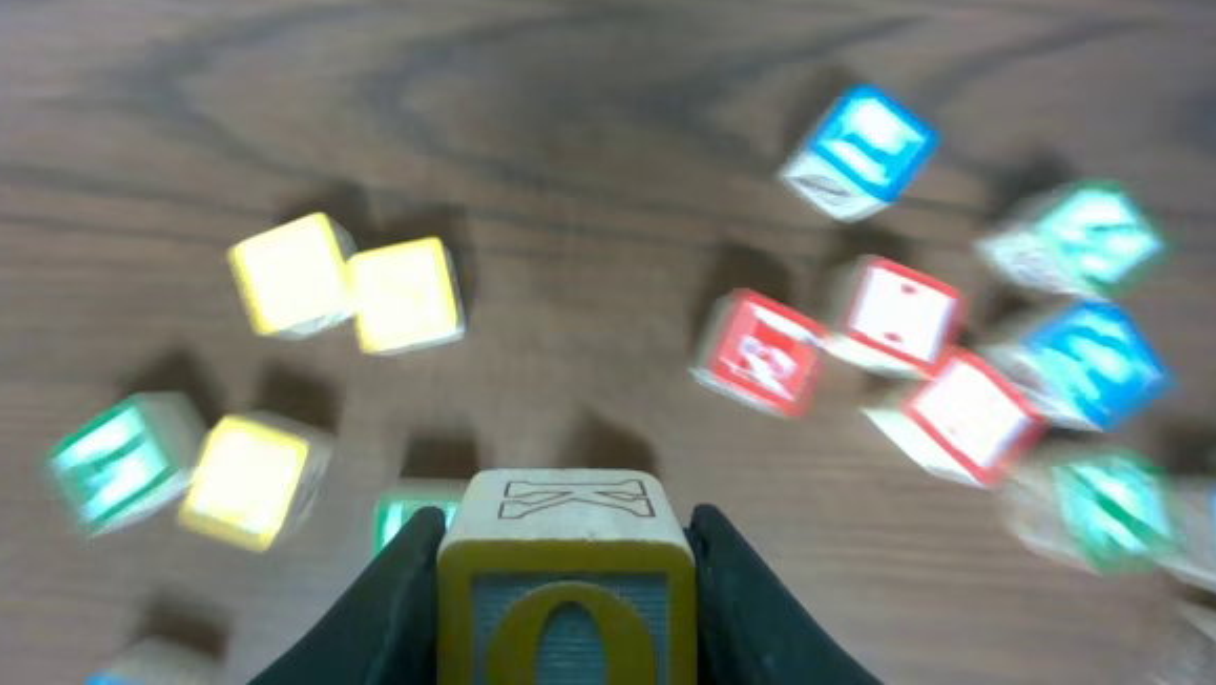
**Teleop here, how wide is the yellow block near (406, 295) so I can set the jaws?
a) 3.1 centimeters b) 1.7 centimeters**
a

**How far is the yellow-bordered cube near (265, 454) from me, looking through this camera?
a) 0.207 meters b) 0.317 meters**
a

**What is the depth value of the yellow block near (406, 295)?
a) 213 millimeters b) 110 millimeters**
a

